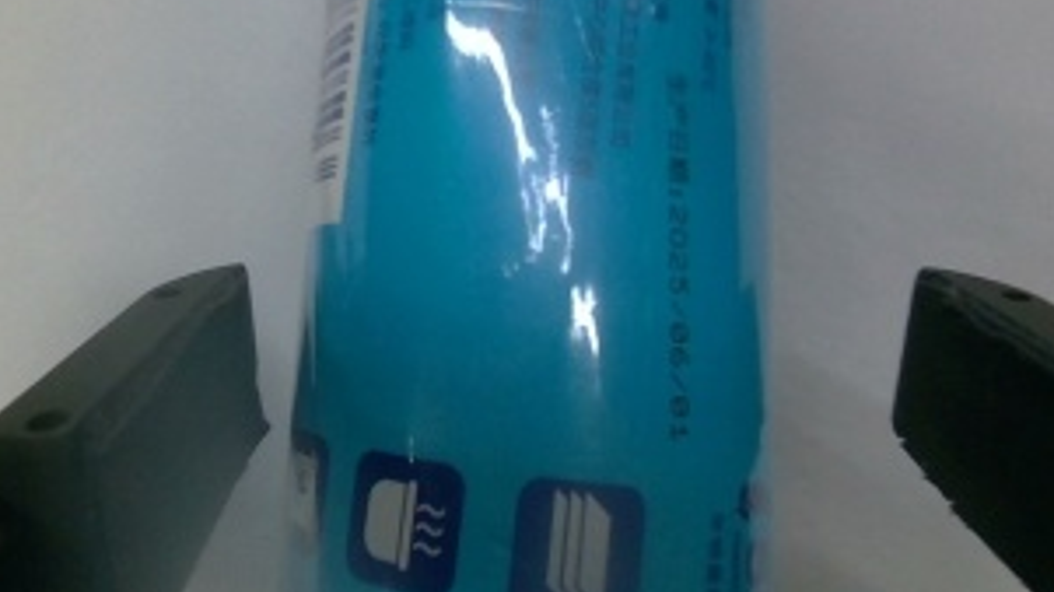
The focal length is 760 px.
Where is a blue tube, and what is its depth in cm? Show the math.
Location: (527, 422)
Endpoints: (316, 252), (744, 252)
Size in pixels = 744 − 316 = 428 px
True size ≈ 4.6 cm
Depth = focal length × true size / size in pixels = 760 × 4.6 / 428 = 8.2 cm
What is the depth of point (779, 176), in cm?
13.4
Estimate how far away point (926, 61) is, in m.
0.137
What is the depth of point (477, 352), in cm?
7.6
